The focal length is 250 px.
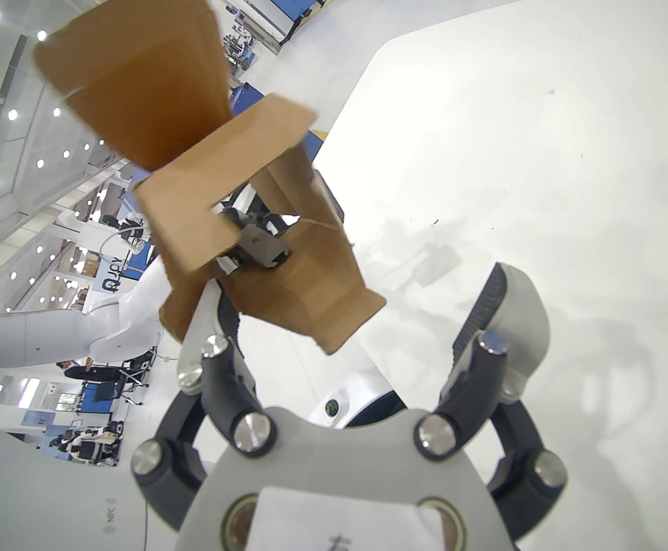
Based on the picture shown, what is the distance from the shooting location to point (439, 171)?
37.6 cm

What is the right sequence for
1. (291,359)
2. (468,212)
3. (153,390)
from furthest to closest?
1. (153,390)
2. (291,359)
3. (468,212)

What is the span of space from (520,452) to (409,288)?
28.2cm

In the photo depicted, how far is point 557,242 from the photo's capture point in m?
0.244

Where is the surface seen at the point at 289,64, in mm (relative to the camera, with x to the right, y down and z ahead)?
(-908, -3467, 4229)

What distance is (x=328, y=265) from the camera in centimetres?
15.6

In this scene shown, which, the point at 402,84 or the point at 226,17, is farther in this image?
the point at 226,17

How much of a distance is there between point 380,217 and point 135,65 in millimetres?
372

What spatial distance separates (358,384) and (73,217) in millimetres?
6575

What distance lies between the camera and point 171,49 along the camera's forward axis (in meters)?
0.095

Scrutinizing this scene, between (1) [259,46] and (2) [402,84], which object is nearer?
(2) [402,84]

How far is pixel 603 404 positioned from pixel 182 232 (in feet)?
0.988

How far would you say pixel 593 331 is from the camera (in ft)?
0.667

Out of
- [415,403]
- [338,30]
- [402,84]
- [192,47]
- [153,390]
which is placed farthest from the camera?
[153,390]

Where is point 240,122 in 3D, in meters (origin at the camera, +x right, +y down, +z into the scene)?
(-0.044, -0.062, 0.108)

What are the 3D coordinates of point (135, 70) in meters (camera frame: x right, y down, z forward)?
(-0.083, -0.078, 0.092)

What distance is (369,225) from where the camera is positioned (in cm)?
44.5

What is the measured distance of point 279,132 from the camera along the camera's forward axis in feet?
0.329

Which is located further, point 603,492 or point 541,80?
point 541,80

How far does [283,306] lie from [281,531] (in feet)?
0.374

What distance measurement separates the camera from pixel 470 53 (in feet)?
1.347

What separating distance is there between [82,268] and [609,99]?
6711 mm

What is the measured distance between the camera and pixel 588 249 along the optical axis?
0.734 feet
